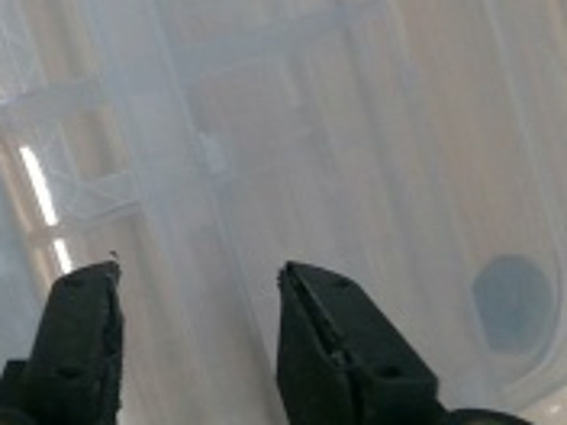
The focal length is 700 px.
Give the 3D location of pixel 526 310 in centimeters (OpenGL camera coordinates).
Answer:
(10.8, -4.6, -34.3)

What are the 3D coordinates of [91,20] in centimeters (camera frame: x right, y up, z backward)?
(-6.9, 6.9, -25.1)

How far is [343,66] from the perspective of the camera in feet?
0.999

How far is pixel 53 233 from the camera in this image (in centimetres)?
23.6

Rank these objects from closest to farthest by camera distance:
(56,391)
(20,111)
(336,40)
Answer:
1. (56,391)
2. (20,111)
3. (336,40)

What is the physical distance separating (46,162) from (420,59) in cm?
17.1

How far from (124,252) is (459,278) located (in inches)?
6.03

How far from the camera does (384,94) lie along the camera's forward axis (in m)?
0.314

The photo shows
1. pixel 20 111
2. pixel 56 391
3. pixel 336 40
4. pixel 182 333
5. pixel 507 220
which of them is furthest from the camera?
pixel 507 220

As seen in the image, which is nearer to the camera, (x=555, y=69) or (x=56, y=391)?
(x=56, y=391)

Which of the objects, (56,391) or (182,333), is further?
(182,333)

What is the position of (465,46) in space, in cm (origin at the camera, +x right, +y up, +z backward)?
(7.7, 7.2, -33.8)

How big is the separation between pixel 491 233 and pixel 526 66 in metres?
0.080

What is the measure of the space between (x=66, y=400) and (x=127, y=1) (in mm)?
211

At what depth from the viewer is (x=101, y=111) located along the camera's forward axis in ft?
0.818

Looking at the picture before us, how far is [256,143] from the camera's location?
28.1cm

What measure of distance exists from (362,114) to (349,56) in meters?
0.024

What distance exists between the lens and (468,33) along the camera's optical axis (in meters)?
0.339

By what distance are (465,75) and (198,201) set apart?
14.2cm

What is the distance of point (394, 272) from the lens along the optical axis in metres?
0.309

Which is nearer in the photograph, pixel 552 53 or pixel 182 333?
pixel 182 333

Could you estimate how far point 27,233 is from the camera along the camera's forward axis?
23.2 centimetres

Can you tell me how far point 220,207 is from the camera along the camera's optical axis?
270mm
